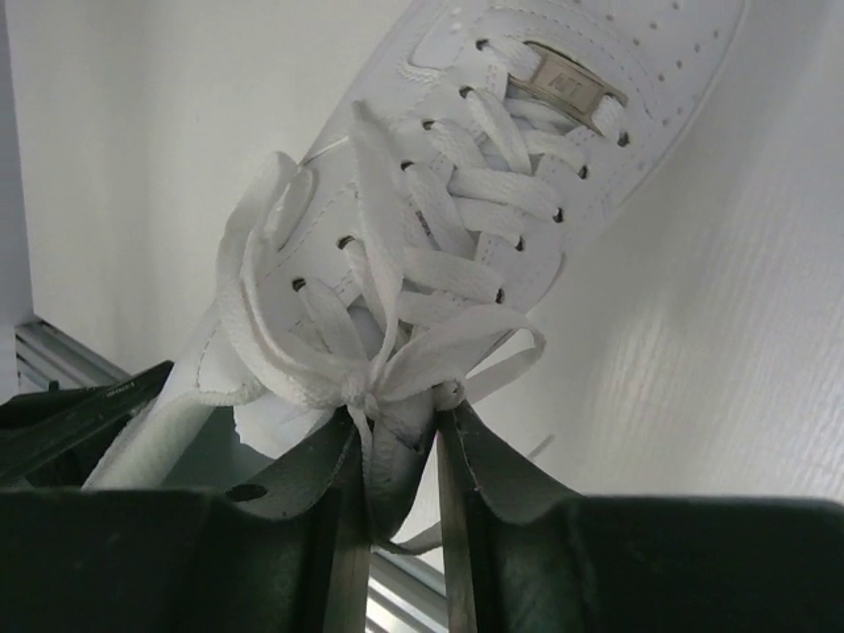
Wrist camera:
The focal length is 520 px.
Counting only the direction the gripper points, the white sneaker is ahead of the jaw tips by 0.053 m.
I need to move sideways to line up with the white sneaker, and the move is 0.023 m right.
